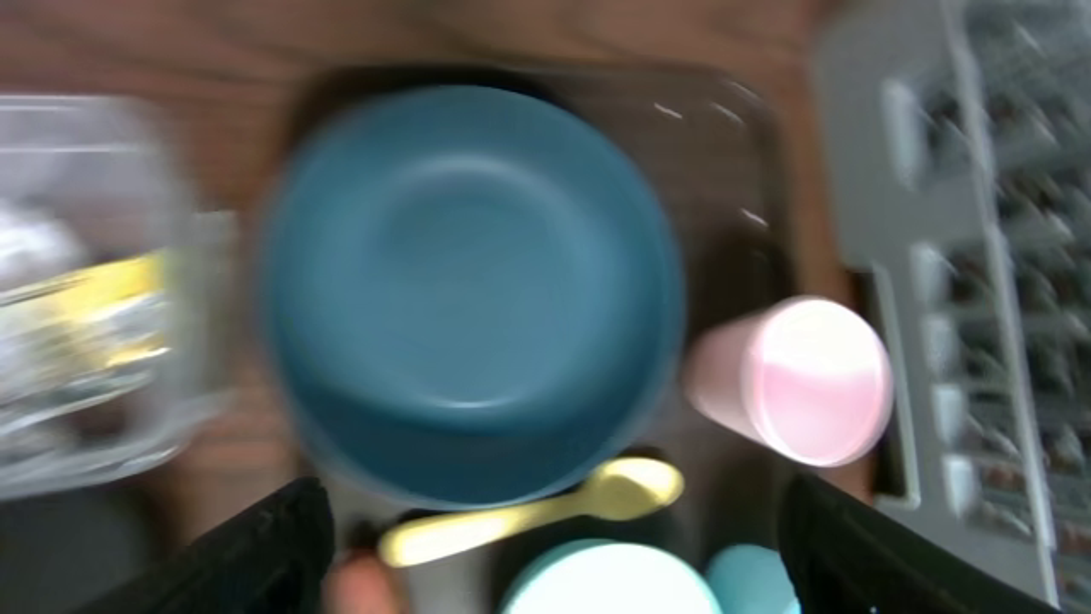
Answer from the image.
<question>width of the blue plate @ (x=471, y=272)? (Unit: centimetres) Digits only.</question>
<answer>20.2</answer>
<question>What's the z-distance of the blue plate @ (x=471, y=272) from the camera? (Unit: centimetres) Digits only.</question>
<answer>31.0</answer>
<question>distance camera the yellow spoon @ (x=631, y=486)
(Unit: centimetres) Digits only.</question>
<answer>31.1</answer>
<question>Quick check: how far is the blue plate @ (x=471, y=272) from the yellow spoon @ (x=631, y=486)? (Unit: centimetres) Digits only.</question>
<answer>15.0</answer>
